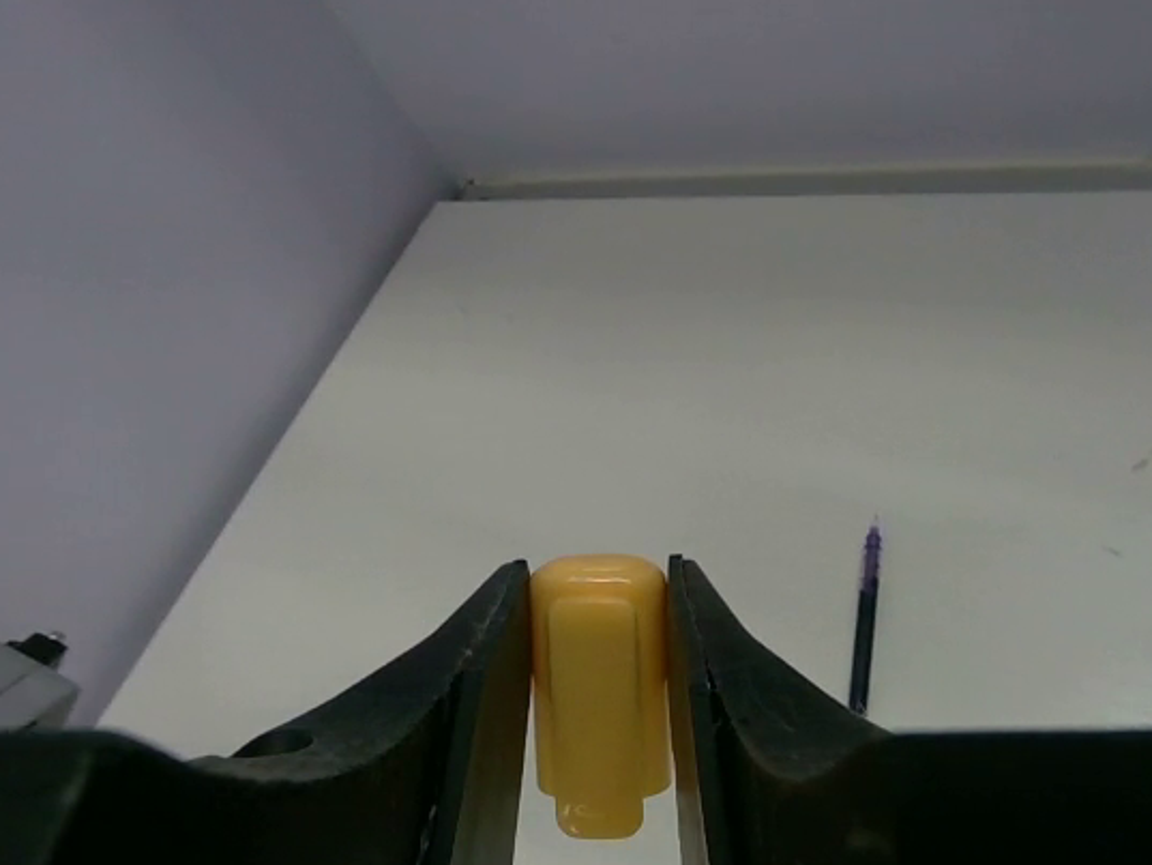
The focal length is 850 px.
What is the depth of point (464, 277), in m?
0.752
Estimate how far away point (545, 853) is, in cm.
44.5
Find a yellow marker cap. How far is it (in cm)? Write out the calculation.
Position in the image: (597, 694)
Opposite edges: (597, 554), (605, 837)
Size in the image = √((605 - 597)² + (837 - 554)²) = 283 px
Actual size ≈ 5.0 cm
Distance = focal length · actual size / size in the image = 850 · 5.0 / 283 = 15.0 cm
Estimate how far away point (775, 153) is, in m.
0.661
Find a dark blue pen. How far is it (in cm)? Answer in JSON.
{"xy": [863, 640], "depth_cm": 42.7}
